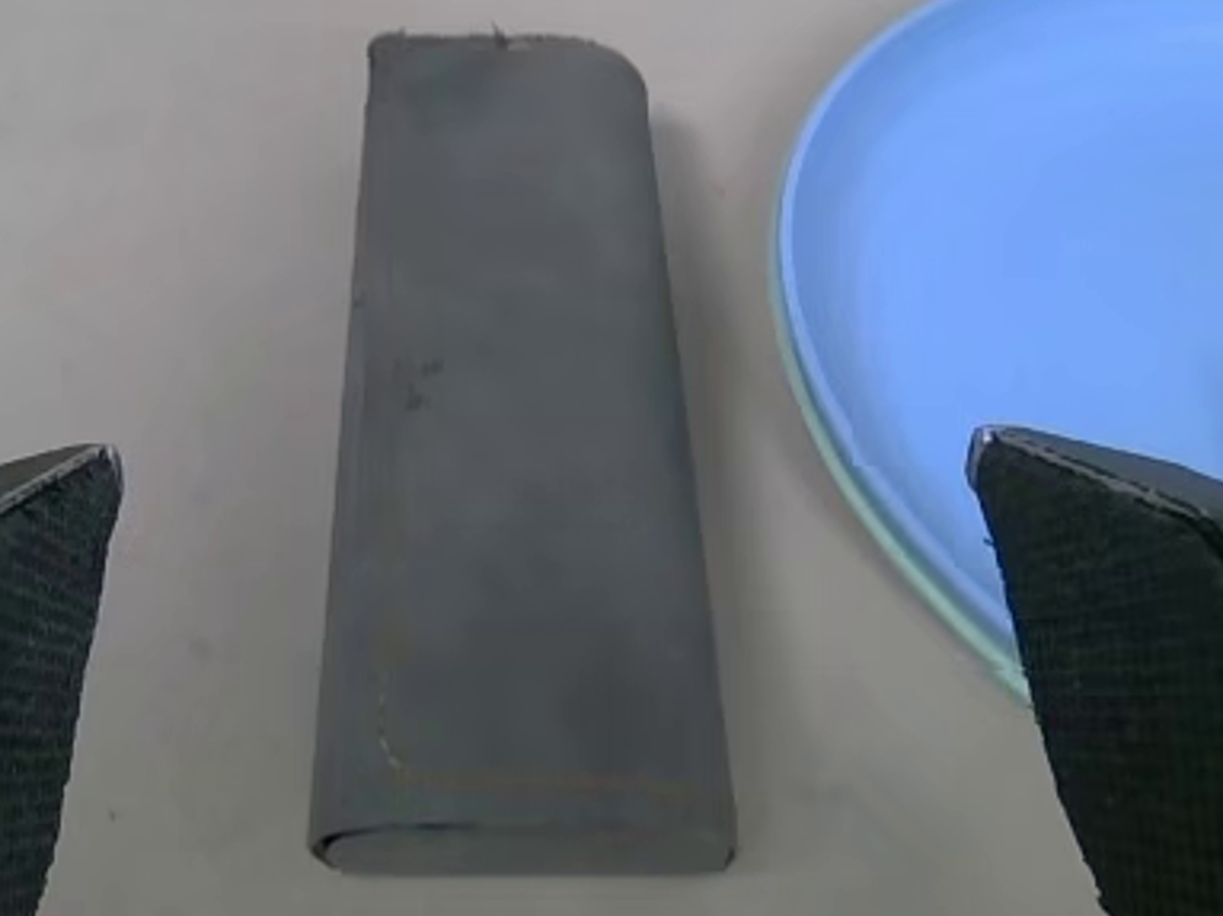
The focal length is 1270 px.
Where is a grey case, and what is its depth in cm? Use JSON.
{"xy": [518, 716], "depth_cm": 18.3}
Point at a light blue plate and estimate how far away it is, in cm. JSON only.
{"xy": [1128, 199], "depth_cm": 24.8}
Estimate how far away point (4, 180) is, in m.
0.28
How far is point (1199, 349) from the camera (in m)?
0.23
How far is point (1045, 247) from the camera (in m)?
0.24
